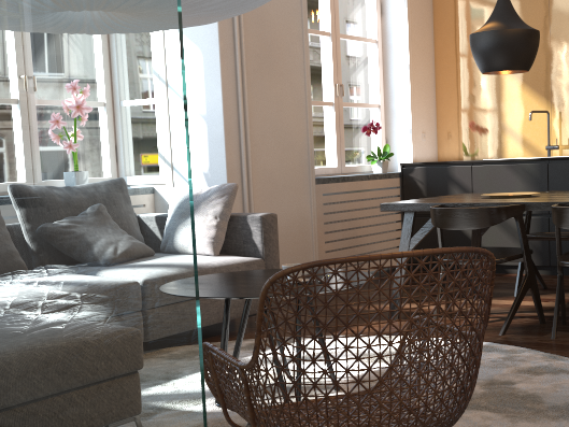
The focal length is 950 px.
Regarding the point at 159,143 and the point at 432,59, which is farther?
the point at 432,59

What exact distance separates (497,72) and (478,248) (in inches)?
139

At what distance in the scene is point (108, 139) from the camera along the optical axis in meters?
1.67

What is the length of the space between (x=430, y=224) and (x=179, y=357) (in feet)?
12.8

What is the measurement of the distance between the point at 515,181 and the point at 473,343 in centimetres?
473

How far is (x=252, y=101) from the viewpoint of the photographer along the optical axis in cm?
627

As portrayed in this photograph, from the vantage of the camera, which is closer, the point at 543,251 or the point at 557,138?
the point at 543,251

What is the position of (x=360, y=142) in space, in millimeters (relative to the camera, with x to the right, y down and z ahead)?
(4408, -4073, 54828)

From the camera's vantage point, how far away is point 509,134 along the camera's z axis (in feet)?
25.9

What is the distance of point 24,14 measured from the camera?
177 centimetres

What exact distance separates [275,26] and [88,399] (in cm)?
499

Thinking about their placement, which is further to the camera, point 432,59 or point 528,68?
point 432,59

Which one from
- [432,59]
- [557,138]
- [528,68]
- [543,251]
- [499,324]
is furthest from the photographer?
[432,59]

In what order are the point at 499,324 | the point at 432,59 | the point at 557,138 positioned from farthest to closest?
the point at 432,59 > the point at 557,138 > the point at 499,324

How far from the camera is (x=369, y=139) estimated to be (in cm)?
5530

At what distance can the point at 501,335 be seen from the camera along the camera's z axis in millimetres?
4831

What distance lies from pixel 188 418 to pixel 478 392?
7.47 ft

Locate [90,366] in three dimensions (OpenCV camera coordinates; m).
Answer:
(-0.35, 0.28, 1.75)

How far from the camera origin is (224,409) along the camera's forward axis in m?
2.70

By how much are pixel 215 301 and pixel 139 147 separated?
11.5 ft

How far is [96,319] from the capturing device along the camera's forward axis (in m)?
1.73

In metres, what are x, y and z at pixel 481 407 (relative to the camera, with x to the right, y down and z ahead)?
(0.73, 0.72, 3.46)

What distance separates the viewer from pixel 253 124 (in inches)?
247
